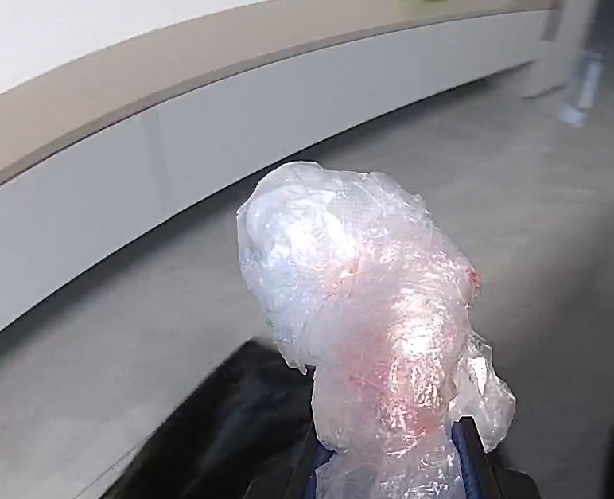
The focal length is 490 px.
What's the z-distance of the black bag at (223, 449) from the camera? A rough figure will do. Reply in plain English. I'd say 19 inches.
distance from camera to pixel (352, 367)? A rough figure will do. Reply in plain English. Pixel (352, 367) sits about 4 inches away.
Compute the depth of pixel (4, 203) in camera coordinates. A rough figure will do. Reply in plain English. Around 20 inches.
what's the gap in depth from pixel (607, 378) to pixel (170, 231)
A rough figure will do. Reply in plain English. It's 11 inches farther away.
